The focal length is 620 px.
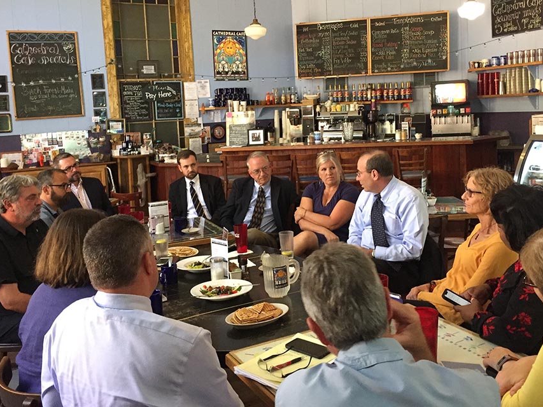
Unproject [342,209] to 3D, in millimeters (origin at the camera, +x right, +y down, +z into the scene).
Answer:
(540, 46, 4682)

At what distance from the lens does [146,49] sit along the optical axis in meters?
10.4

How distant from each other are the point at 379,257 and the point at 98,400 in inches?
97.4

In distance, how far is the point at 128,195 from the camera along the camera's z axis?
641 cm

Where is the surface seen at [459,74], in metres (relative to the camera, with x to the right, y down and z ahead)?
(3.04, -2.09, 9.95)

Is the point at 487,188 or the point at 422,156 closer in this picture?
the point at 487,188

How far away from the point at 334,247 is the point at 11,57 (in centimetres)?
906

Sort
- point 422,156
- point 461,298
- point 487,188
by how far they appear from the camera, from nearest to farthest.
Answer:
point 461,298
point 487,188
point 422,156

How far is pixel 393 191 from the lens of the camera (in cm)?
398

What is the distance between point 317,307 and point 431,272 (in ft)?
8.78

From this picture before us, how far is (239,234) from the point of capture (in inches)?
138

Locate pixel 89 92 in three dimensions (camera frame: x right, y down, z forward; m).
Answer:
(-2.89, -1.76, 9.83)

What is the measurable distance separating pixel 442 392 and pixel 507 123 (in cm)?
880

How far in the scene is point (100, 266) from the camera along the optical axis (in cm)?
185

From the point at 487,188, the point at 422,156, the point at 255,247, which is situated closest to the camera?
the point at 487,188

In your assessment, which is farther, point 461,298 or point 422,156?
point 422,156

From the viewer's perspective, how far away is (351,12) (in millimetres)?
10598

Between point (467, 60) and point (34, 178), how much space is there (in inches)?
309

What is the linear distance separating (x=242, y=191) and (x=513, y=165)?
17.7 feet

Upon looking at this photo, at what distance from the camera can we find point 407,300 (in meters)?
2.94

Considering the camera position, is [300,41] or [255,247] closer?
[255,247]

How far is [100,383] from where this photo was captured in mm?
1728

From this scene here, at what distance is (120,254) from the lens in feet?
6.09
